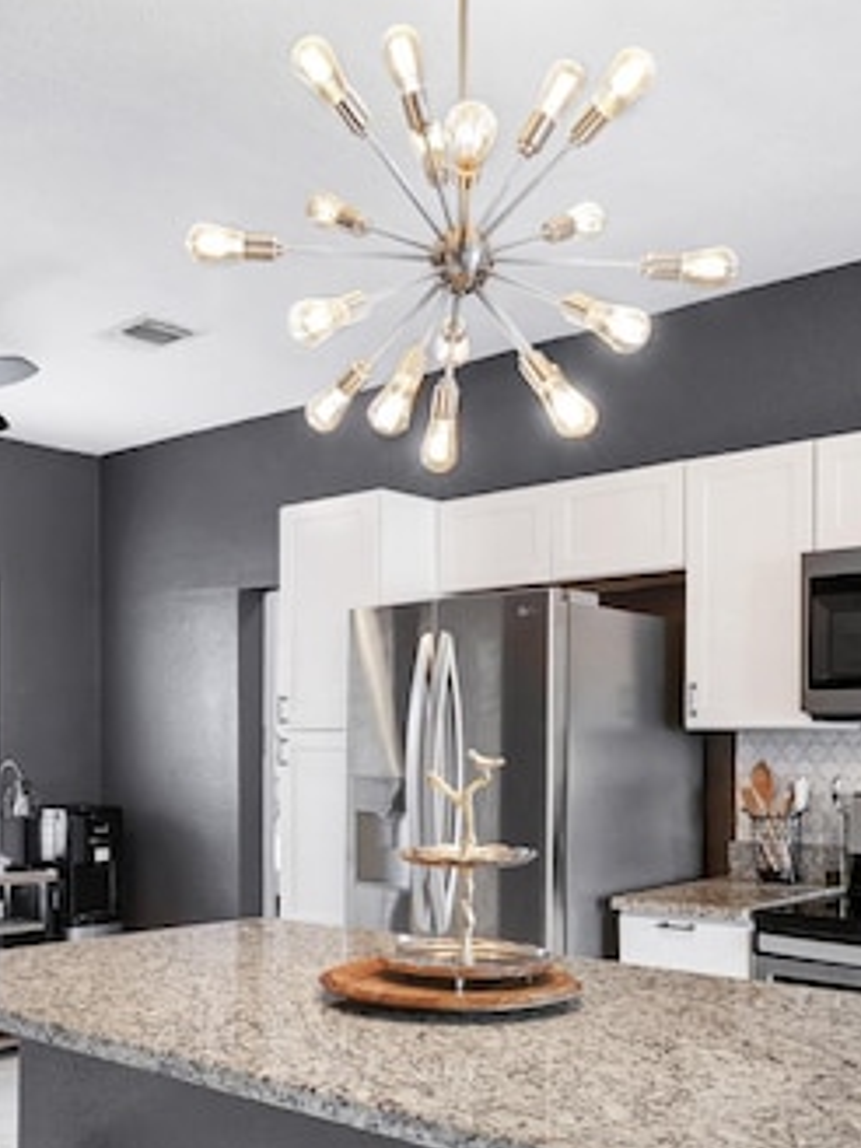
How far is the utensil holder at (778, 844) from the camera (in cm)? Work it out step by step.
Endpoints: (774, 813), (774, 883)
Physical size ≈ 20.7 cm
Size in pixels = 883 − 813 = 70 px
Focal length ≈ 1320 px
Distance = focal length × physical size ÷ size in pixels = 1320 × 20.7 ÷ 70 = 390.3 cm
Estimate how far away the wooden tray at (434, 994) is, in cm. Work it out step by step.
Endpoints: (320, 983), (580, 994)
Physical size ≈ 37.0 cm
Size in pixels = √((580 − 320)² + (994 − 983)²) = 260 px
Distance = focal length × physical size ÷ size in pixels = 1320 × 37.0 ÷ 260 = 187.8 cm
